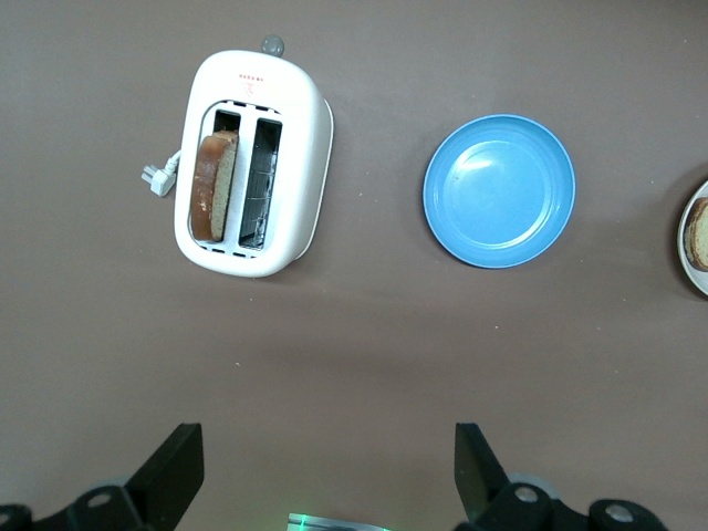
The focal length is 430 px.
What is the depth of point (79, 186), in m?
0.587
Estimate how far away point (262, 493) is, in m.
0.667
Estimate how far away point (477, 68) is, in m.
0.552
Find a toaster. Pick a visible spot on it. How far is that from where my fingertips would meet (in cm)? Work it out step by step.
Where the fingertips would meet: at (330, 432), depth ≈ 16.4 cm
Toaster: at (254, 94), depth ≈ 40.7 cm
Ahead = object depth − fingertip depth = 40.7 − 16.4 = 24.3 cm
Right of the fingertips ≈ -8.8 cm
Down from the fingertips ≈ -23.0 cm
Total distance = √(ahead² + right² + down²) = √(24.3² + (-8.8)² + (-23.0)²) = 34.6 cm
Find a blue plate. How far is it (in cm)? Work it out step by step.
Location: (500, 177)
Edges: (498, 115), (498, 267)
Span in the image = 267 − 115 = 152 px
Physical span ≈ 19.6 cm
Distance from the camera = focal length × physical span / span in the image = 430 × 19.6 / 152 = 55.4 cm
